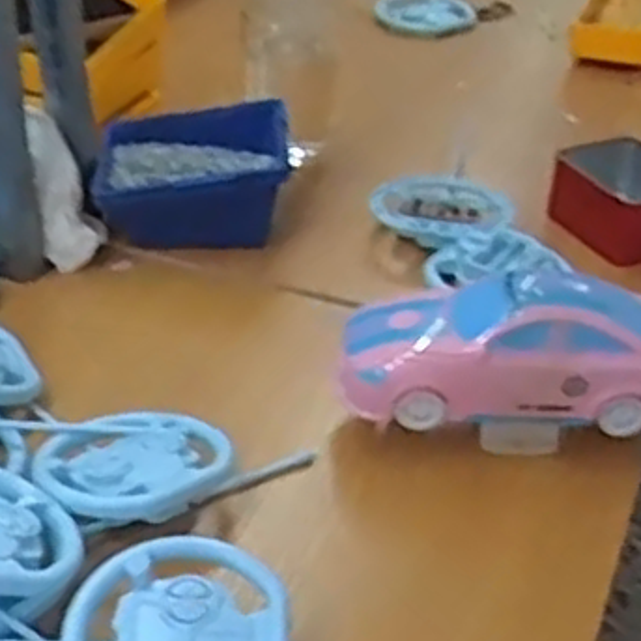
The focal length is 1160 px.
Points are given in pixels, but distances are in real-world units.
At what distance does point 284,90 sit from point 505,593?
49.8 centimetres

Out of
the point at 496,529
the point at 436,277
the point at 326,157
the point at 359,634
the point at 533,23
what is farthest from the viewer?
the point at 533,23

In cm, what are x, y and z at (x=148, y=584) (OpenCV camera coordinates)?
(-8.0, 12.2, 52.4)

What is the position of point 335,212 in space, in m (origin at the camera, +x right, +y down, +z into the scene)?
(0.011, -0.081, 0.902)

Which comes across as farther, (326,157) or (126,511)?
(326,157)

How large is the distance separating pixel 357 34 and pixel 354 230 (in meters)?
0.297

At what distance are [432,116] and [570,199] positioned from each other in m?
0.242

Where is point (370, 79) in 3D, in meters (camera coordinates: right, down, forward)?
(0.045, -0.215, 1.077)

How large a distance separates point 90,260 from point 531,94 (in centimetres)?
45.7

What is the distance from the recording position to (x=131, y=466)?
60.1 cm

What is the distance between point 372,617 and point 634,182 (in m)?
0.407

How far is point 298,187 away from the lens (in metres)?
0.899

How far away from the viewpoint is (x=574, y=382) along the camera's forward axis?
627mm

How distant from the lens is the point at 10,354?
2.294 feet

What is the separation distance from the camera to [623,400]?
63.2 cm

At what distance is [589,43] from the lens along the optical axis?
1102mm

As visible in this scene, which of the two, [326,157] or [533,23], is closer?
[326,157]

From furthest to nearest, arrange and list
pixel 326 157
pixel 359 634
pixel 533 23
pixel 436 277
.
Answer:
pixel 533 23, pixel 326 157, pixel 436 277, pixel 359 634

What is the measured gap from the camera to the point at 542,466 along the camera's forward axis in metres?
0.658

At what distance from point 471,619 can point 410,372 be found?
0.138 meters

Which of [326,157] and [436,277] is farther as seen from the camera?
[326,157]

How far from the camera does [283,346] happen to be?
2.581 feet

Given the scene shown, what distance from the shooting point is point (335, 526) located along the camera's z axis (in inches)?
24.39
